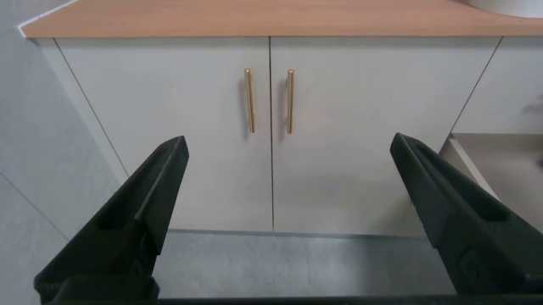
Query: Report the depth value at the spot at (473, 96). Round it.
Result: about 49 cm
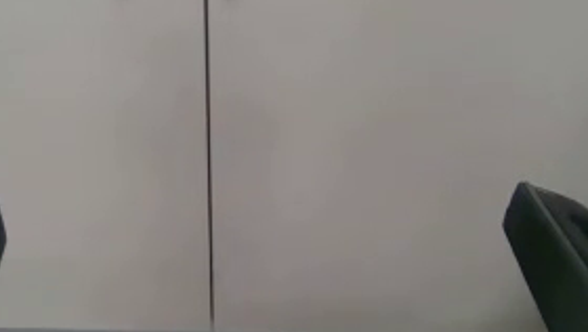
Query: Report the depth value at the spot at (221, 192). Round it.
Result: about 59 cm
